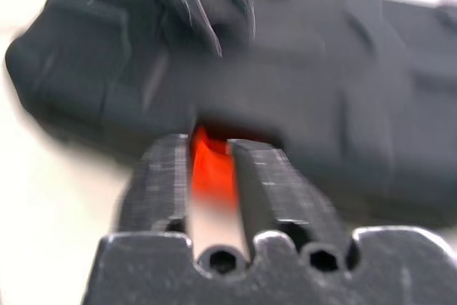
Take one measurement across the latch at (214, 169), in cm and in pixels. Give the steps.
Real size ≈ 2.7 cm
Opposite edges: (214, 138), (214, 203)
Size in pixels = 203 − 138 = 65 px
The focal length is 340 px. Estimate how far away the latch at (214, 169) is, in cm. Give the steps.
Depth = focal length × real size / size in pixels = 340 × 2.7 / 65 = 14.1 cm
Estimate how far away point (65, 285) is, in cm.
15.2
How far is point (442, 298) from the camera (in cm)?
4.6
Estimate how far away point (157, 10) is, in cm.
16.3
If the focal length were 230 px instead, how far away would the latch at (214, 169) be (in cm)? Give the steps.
Depth = focal length × real size / size in pixels = 230 × 2.7 / 65 = 9.6 cm
